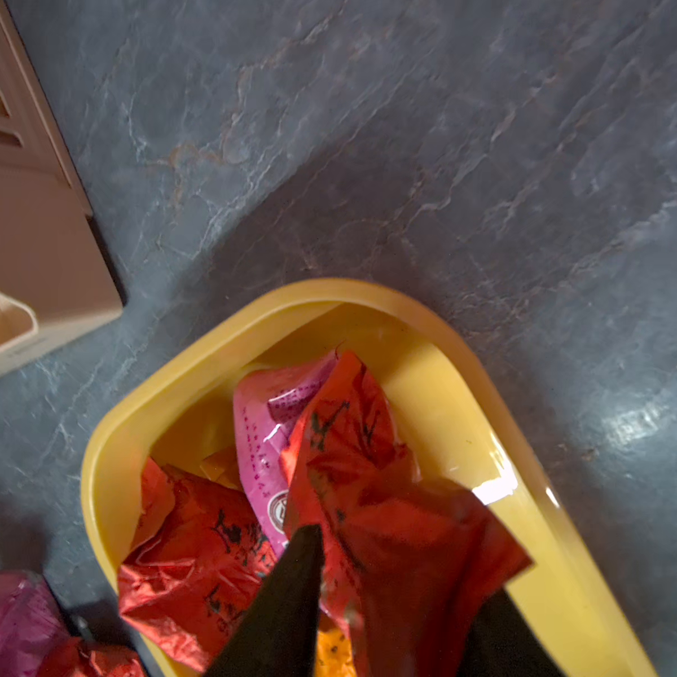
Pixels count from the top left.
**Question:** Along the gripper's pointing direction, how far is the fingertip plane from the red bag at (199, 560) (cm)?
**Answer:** 2.7 centimetres

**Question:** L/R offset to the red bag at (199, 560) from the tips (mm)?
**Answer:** 65 millimetres to the left

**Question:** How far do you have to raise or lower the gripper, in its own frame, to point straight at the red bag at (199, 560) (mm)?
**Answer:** 43 millimetres down

